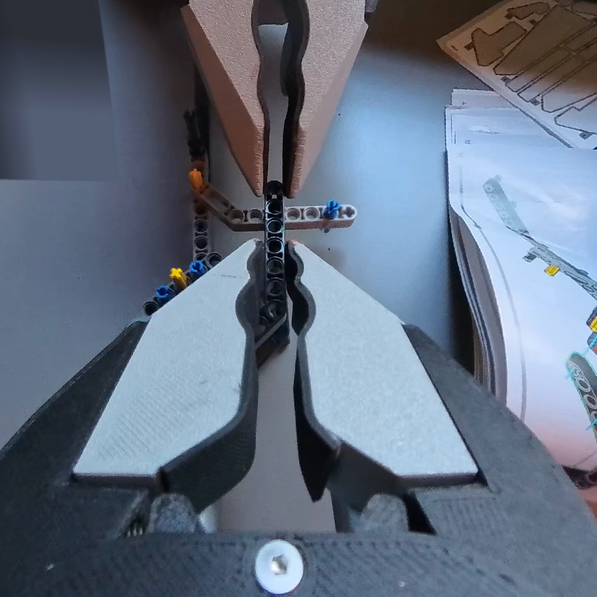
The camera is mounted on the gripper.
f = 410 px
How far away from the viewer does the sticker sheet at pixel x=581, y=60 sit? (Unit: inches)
8.9
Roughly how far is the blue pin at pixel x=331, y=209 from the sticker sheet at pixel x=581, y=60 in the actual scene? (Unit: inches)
6.9
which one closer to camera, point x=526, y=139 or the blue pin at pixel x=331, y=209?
blue pin at pixel x=331, y=209
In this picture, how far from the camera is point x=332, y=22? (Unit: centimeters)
13.6
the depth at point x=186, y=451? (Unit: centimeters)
6.7
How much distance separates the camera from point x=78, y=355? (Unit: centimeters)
18.5
